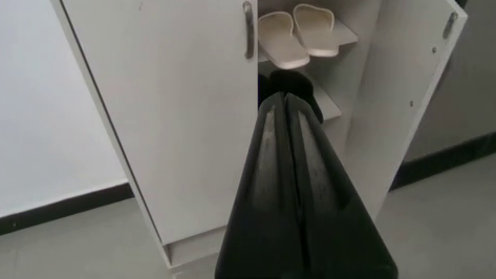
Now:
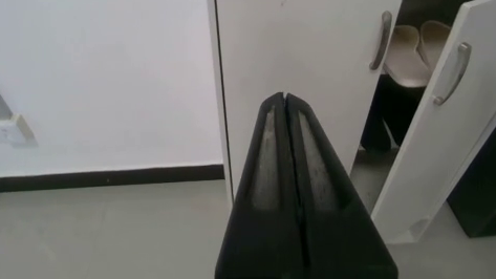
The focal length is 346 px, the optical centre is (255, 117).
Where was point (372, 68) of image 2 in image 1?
[248, 57]
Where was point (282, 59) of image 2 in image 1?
[156, 63]
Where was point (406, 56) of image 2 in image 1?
[284, 40]
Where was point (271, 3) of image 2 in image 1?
[126, 9]
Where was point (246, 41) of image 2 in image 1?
[112, 50]
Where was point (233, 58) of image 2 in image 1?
[103, 70]
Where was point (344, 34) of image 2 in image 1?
[211, 29]
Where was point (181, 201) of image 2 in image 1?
[105, 227]
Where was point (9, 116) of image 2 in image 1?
out of view
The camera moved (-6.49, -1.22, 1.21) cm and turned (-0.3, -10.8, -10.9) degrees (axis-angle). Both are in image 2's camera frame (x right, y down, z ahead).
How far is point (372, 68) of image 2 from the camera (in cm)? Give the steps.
Match in image 1: (248, 57)
Lens distortion: small
Without the rotation = (248, 57) rotated by (0.3, 10.8, 10.9) degrees = (325, 60)
Shift in x = 325 - 372 = -47 px
Pixels from centre = 325 - 255 = 70 px
Depth = (focal length * move right - pixels from centre * move ahead) / shift = (346 * (-6.49) - 70 * 1.21) / (-47) = (-2245.54 - 84.7) / (-47) = -2330.24 / (-47) = 49.6 cm
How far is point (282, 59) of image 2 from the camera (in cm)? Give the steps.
Match in image 1: (156, 63)
Lens distortion: small
Without the rotation = (156, 63) rotated by (0.3, 10.8, 10.9) degrees = (235, 52)
Shift in x = 235 - 282 = -47 px
Pixels from centre = 235 - 255 = -20 px
Depth = (focal length * move right - pixels from centre * move ahead) / shift = (346 * (-6.49) - (-20) * 1.21) / (-47) = (-2245.54 - (-24.2)) / (-47) = -2221.34 / (-47) = 47.3 cm
